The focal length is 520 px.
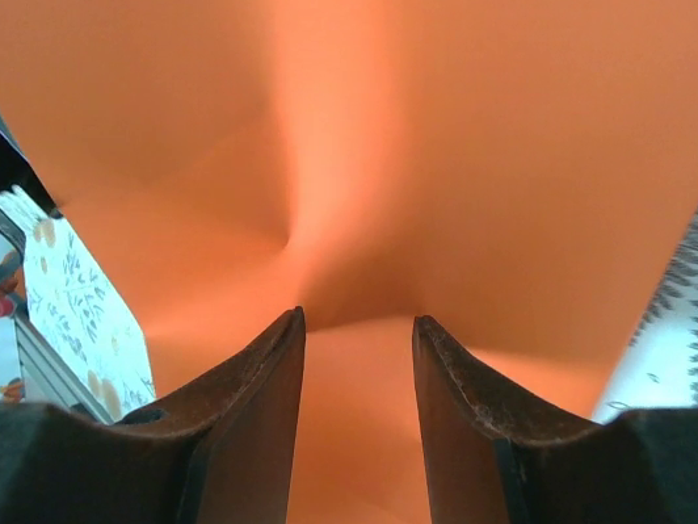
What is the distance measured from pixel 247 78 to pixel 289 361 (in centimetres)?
7.6

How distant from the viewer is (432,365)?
0.11 metres

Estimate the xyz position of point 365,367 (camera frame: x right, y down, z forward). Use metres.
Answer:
(0.006, 0.036, 0.178)

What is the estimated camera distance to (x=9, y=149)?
4.51 inches

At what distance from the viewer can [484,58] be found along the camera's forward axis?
0.453ft

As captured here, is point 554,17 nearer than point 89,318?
Yes

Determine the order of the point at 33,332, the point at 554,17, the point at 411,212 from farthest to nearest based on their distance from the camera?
the point at 33,332 > the point at 411,212 > the point at 554,17

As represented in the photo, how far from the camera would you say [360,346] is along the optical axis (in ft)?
0.58

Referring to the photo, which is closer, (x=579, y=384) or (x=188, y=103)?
(x=188, y=103)

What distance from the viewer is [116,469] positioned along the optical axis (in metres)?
0.04

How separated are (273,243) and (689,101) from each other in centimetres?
12.4

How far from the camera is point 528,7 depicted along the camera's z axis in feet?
0.43

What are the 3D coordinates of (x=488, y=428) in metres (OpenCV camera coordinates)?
(0.018, 0.022, 0.068)

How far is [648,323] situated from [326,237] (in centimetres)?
10.0

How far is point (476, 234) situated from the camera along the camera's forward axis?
155mm

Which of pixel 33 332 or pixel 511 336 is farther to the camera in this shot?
pixel 33 332

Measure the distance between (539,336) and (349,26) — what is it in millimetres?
108

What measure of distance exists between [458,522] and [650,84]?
11.5 centimetres

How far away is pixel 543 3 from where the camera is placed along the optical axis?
0.13 m

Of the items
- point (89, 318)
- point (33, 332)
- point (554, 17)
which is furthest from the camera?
point (33, 332)

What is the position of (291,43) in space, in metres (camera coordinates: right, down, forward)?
(-0.015, -0.058, 0.137)

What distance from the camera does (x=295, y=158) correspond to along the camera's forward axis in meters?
0.16

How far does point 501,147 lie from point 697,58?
0.05m
